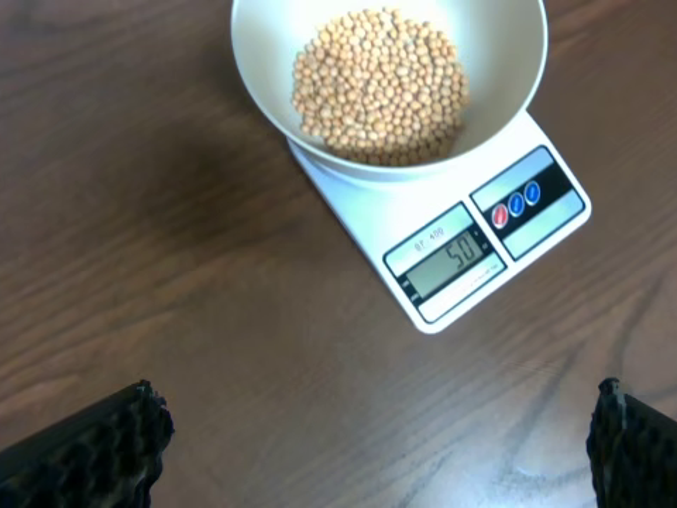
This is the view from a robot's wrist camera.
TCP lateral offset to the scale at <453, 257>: 47 mm right.
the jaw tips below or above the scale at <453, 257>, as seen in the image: Below.
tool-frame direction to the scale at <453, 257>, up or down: Down.
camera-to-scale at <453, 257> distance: 304 mm.
